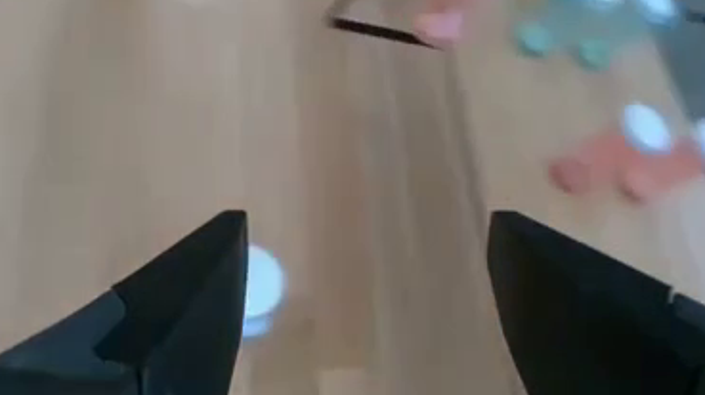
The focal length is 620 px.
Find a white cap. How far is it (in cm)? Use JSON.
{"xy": [644, 130], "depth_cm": 31.3}
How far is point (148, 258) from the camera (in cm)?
39.7
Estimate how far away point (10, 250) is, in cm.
36.7
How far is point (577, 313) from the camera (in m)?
0.077
